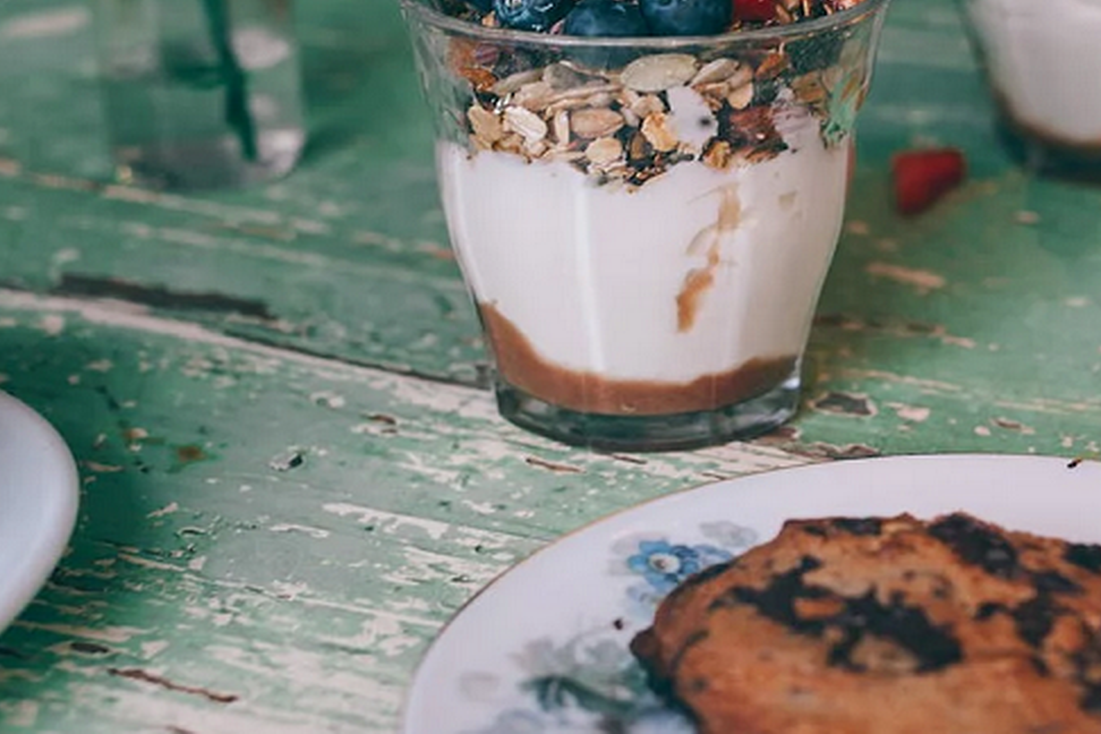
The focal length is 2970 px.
Operator: How far off is the clear drinking glass @ (644, 214) from the granola @ (653, 28) (centimeters)?
Robot: 3.7 cm
Operator: How far off is the white yogurt layer @ (651, 259) from the caramel layer at bottom @ (624, 390) (centimeters)?
Robot: 3.0 cm
Operator: What would the white yogurt layer @ (651, 259) measure tip to tip (centimeters)?
Robot: 7.1 cm
Operator: Estimate the camera's range to the clear drinking glass @ (644, 214). In centimeters, please.
Robot: 55.3 cm
Operator: The clear drinking glass @ (644, 214) width (centimeters)?
Robot: 7.9 cm
